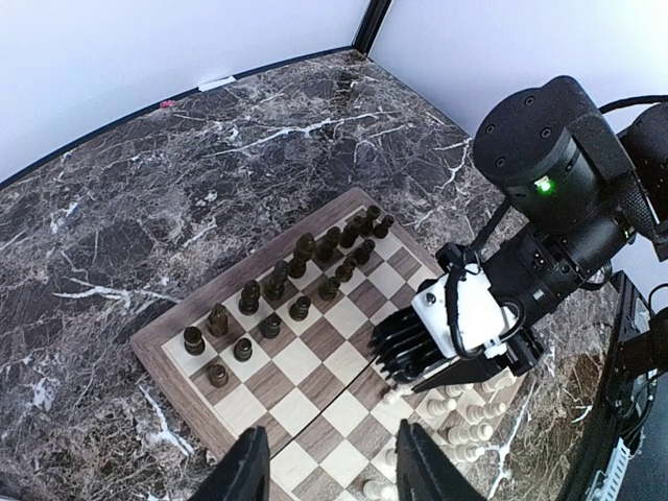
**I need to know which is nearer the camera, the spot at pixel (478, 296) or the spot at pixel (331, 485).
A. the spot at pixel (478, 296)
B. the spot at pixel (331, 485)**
A. the spot at pixel (478, 296)

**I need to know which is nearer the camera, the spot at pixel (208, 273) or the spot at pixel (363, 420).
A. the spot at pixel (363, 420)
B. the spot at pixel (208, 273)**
A. the spot at pixel (363, 420)

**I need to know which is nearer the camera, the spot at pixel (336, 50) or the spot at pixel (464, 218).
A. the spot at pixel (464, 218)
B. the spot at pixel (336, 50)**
A. the spot at pixel (464, 218)

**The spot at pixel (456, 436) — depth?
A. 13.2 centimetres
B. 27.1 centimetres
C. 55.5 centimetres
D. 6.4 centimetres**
B. 27.1 centimetres

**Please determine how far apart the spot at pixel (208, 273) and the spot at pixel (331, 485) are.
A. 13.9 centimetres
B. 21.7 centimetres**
B. 21.7 centimetres

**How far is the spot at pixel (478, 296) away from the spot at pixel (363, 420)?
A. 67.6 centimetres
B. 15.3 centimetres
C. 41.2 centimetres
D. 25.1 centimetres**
B. 15.3 centimetres

